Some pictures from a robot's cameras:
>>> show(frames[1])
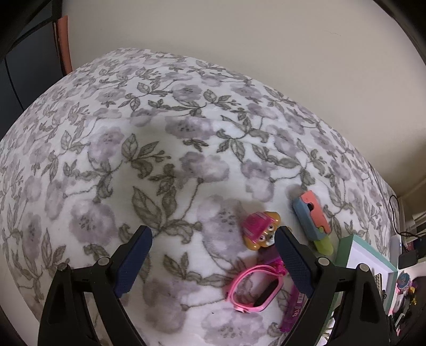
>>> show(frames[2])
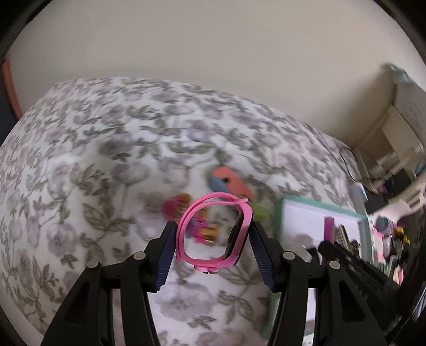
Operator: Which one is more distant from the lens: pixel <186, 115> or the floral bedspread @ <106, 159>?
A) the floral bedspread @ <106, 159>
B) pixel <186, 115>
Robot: B) pixel <186, 115>
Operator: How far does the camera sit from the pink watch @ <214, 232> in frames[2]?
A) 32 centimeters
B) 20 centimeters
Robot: B) 20 centimeters
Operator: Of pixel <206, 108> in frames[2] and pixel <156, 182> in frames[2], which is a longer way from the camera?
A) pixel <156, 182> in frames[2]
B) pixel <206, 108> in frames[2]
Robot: B) pixel <206, 108> in frames[2]
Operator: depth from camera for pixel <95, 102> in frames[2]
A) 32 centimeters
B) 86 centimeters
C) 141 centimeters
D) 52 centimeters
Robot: A) 32 centimeters
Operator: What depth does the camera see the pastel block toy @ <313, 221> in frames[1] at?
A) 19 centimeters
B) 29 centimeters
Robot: A) 19 centimeters
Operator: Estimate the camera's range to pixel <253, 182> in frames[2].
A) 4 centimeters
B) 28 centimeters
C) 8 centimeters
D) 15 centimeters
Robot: B) 28 centimeters
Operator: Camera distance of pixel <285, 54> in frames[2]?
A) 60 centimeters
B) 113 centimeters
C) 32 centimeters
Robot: C) 32 centimeters
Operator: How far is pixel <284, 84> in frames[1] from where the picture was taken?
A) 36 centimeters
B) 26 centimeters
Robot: A) 36 centimeters
